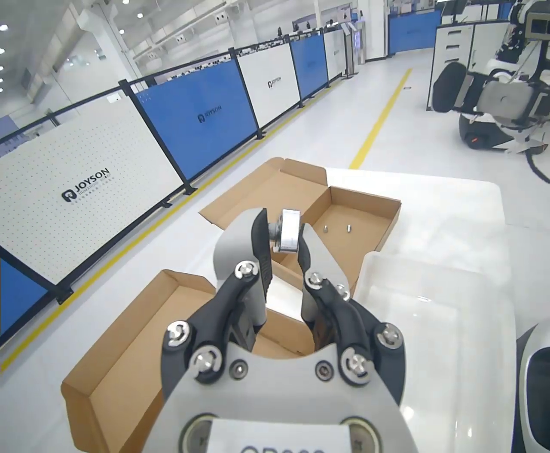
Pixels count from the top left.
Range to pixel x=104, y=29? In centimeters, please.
About 307.8 cm

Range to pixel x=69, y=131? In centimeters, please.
About 116.4 cm

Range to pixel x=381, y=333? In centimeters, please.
About 7.1 cm

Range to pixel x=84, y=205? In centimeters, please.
About 131.3 cm

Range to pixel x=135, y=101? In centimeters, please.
About 139.0 cm

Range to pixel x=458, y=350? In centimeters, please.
About 31.9 cm

